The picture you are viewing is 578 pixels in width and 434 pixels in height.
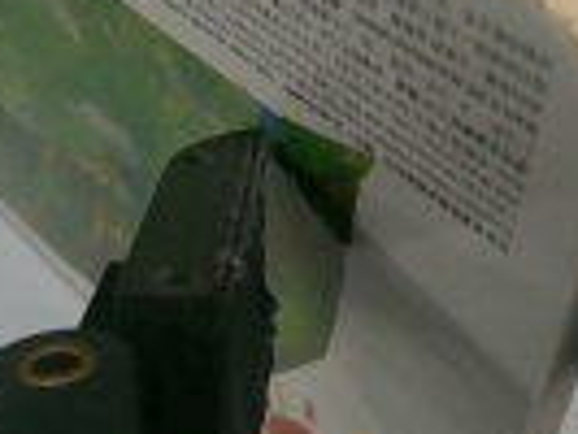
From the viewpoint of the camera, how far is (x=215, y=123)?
112 mm

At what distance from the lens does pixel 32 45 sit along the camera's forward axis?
164 millimetres

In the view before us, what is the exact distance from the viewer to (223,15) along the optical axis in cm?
9.4

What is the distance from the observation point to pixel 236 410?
0.255 feet

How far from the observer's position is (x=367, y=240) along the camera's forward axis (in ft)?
0.311

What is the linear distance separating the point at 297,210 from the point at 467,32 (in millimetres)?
38

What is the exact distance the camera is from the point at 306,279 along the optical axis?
0.373ft

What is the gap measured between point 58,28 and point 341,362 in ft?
0.223

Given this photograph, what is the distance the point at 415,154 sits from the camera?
3.26 inches

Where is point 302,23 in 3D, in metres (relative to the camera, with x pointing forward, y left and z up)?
(0.085, -0.001, 0.018)

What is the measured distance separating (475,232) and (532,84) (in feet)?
0.057

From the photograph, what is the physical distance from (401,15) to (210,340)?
0.030 m

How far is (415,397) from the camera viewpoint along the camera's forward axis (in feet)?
0.352

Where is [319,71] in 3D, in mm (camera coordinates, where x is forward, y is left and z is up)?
(87, -3, 14)

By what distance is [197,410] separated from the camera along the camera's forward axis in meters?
0.075

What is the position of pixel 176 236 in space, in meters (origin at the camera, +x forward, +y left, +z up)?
(0.081, 0.009, -0.002)

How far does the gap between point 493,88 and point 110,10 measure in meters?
0.065

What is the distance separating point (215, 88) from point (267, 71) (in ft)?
0.046
